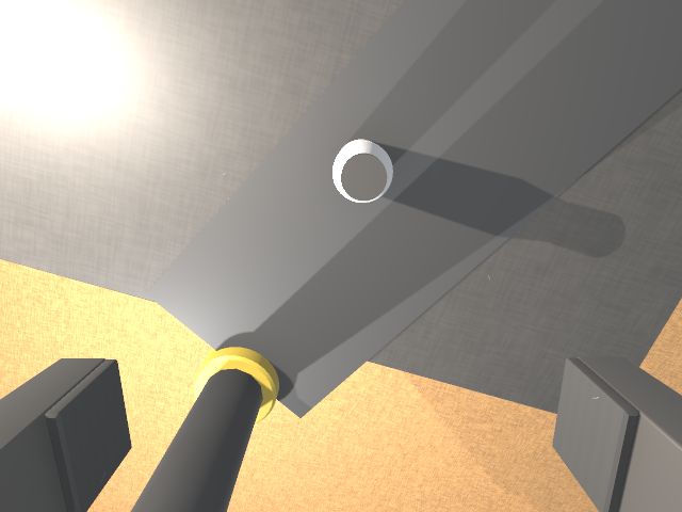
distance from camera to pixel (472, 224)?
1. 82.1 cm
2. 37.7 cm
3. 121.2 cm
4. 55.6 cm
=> 2.
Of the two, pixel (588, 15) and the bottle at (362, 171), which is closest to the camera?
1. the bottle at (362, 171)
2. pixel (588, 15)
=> 1.
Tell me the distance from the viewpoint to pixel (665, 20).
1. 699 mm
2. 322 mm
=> 2.
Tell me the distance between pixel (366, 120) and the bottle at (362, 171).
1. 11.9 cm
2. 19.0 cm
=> 1.
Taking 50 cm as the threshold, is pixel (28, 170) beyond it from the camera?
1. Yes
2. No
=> 2.
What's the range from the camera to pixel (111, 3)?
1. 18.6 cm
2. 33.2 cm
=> 2.
